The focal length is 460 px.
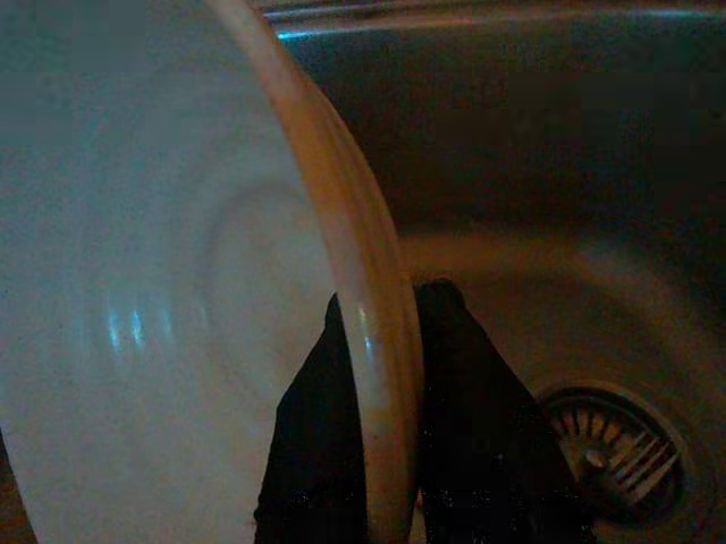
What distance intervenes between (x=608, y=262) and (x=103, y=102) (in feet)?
1.016

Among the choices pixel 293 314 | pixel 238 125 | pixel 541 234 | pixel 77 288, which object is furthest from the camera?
pixel 541 234

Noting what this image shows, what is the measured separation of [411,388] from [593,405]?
273 millimetres

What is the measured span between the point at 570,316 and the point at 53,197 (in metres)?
0.302

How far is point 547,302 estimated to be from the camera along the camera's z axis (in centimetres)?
31.8

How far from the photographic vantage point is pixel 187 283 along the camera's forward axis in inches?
5.90

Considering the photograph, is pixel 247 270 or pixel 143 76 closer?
pixel 143 76

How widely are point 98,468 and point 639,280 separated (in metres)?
0.319

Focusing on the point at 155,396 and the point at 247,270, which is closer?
the point at 247,270

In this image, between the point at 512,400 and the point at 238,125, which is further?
the point at 238,125

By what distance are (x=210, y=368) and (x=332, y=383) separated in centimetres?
10.1

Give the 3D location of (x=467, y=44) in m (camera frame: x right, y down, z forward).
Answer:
(0.062, -0.122, 0.253)

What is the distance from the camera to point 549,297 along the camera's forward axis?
31.9cm

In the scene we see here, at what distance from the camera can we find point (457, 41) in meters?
0.253

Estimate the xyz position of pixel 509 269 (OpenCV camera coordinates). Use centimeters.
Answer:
(11.1, 0.6, 32.9)

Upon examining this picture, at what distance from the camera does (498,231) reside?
1.070 ft

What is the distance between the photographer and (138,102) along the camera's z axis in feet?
0.388

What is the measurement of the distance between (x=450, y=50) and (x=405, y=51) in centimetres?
2.6

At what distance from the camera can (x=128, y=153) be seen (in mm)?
132

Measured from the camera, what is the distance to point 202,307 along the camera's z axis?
0.151 meters

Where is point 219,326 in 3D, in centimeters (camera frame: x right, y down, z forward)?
(-4.6, 2.2, 14.9)

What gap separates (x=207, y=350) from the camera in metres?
0.153

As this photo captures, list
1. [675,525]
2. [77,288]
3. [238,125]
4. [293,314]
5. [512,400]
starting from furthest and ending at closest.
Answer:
[675,525], [77,288], [293,314], [238,125], [512,400]
